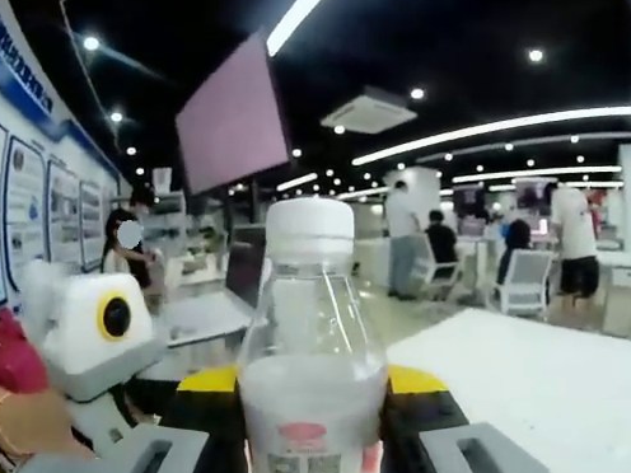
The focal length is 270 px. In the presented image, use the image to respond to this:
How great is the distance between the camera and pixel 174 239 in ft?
14.344

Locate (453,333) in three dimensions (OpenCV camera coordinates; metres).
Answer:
(0.464, 0.320, 0.776)

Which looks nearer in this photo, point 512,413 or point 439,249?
point 512,413

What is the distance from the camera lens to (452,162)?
5.214 metres

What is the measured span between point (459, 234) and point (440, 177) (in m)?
2.667

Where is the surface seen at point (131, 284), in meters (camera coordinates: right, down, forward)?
(-0.108, 0.027, 0.130)

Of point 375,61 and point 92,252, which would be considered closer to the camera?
point 375,61

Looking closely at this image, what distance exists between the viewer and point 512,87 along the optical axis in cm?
237.2

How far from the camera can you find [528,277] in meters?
1.730

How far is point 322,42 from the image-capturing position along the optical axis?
6.972 feet

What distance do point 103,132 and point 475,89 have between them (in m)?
5.149

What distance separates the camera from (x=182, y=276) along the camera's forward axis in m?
1.470

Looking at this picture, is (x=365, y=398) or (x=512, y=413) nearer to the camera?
(x=365, y=398)

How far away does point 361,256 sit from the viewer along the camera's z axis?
203.37 inches

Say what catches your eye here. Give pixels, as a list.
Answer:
- table (561, 396)

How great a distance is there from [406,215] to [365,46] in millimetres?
2209

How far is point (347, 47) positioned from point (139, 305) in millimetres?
2864

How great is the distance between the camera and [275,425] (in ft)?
0.222
